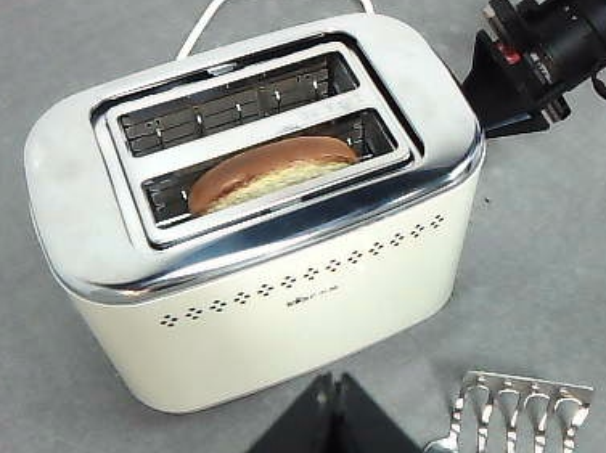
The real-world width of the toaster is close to 23.6 centimeters.
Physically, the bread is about 8.9 centimeters in length.
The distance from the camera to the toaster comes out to 37.8 centimeters.
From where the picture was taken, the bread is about 39.2 centimeters away.
